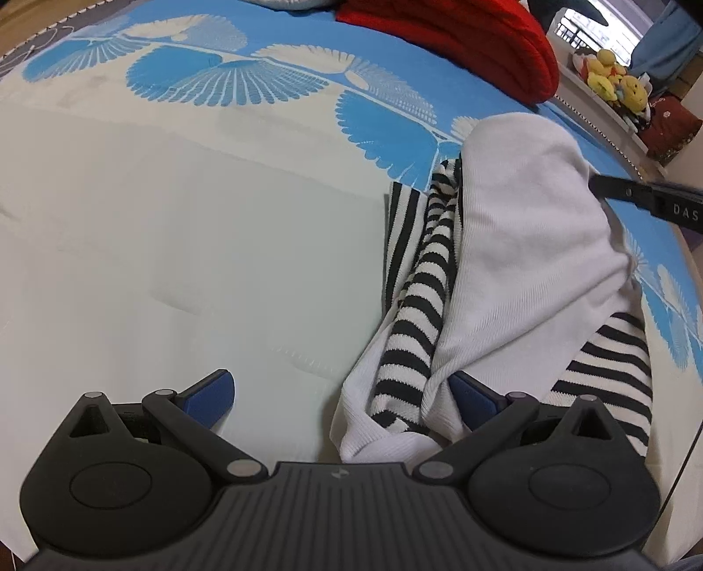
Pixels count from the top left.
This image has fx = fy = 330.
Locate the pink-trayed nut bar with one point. I'd need a view that shows the pink-trayed nut bar, and this one doesn't.
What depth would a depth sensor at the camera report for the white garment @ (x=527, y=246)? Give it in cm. Depth: 17cm.
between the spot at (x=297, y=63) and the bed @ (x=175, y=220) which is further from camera Farther: the spot at (x=297, y=63)
